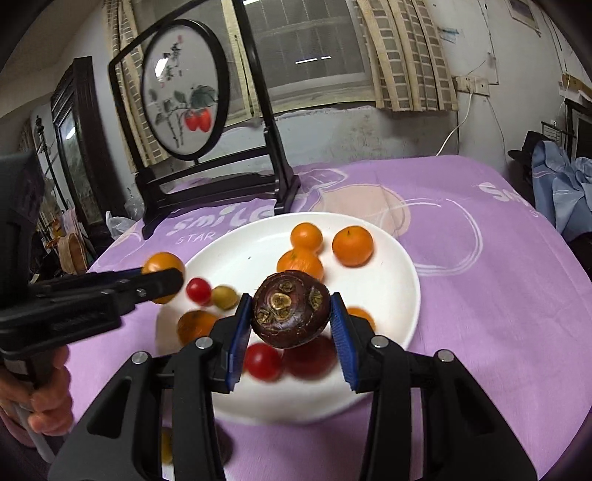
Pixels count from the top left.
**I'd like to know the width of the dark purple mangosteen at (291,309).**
Approx. 3.8 cm

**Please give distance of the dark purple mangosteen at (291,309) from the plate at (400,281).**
Approx. 12.4 cm

